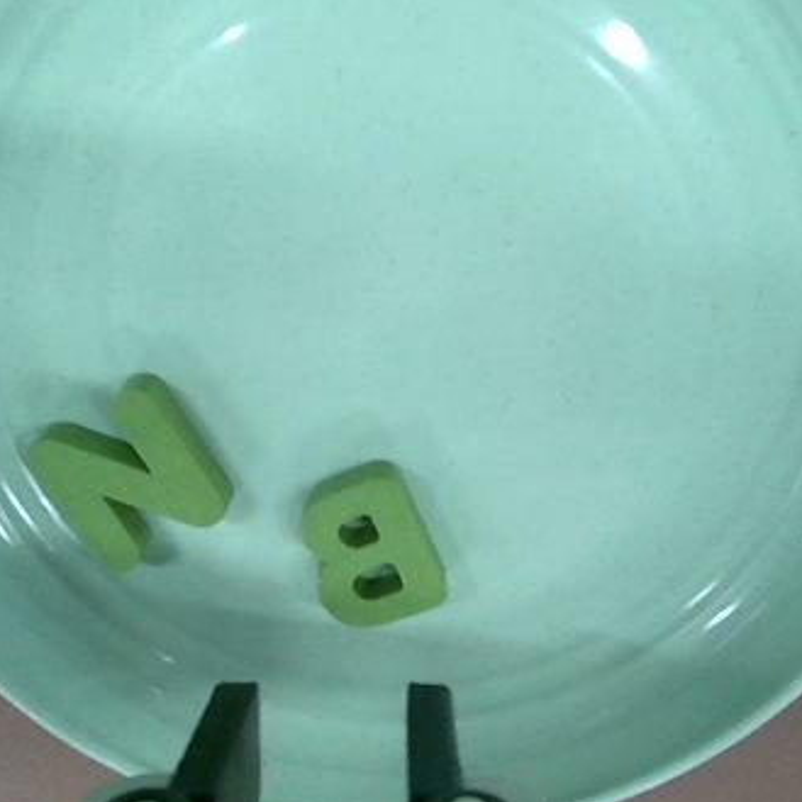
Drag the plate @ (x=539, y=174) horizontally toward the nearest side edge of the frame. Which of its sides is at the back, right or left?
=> Left
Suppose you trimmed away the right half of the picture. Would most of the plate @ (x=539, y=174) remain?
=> No
